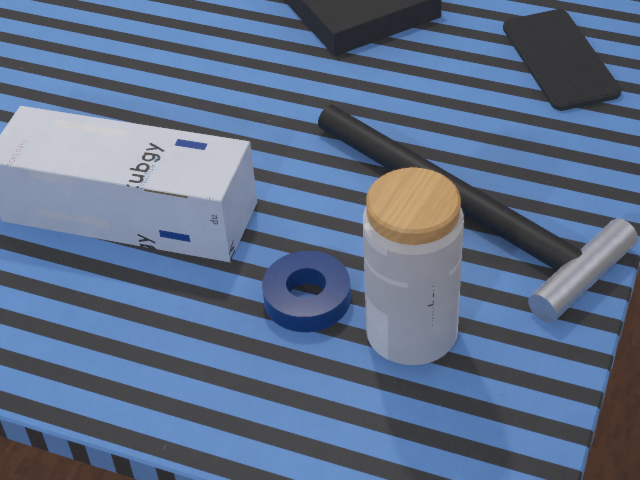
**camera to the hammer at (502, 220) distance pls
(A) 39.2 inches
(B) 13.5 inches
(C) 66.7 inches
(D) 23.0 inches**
(A) 39.2 inches

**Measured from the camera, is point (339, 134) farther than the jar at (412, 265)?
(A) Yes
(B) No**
(A) Yes

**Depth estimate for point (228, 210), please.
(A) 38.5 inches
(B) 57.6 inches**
(A) 38.5 inches

